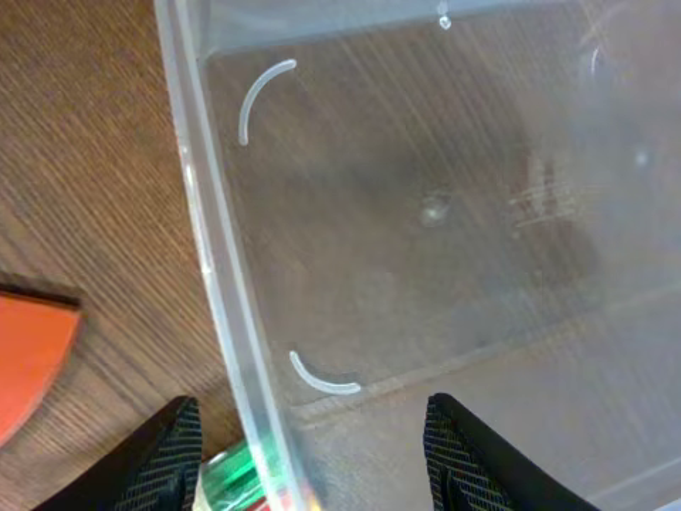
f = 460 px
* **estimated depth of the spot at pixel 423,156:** 8.2 in.
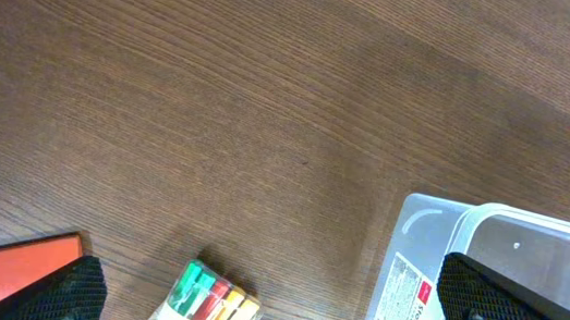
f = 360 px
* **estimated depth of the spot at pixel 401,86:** 11.5 in.
